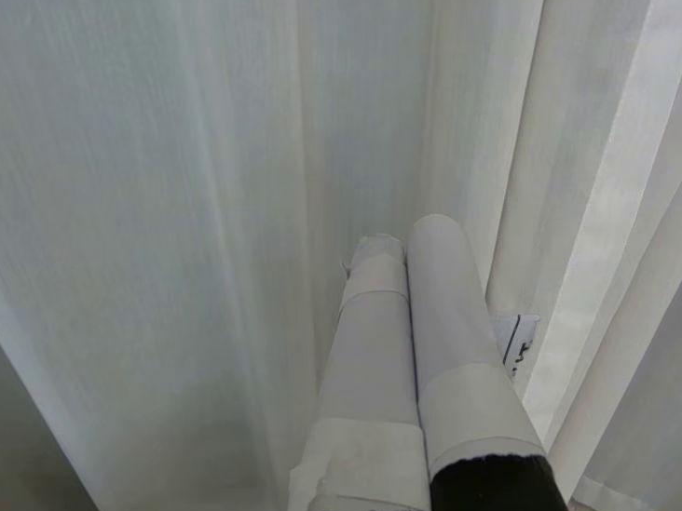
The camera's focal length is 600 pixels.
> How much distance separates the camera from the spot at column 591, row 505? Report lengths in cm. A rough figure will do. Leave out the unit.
92
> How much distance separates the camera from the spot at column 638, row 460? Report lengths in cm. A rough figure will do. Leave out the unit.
82
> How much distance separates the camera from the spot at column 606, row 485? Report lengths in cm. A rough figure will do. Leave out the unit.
89
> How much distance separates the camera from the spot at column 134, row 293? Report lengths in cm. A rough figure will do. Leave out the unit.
53
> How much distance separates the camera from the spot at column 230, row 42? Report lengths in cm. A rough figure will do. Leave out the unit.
39
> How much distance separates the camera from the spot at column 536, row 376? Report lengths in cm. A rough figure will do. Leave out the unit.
47
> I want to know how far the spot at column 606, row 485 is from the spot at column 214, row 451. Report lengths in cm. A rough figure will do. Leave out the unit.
59
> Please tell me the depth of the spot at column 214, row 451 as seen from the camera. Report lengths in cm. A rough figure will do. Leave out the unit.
74
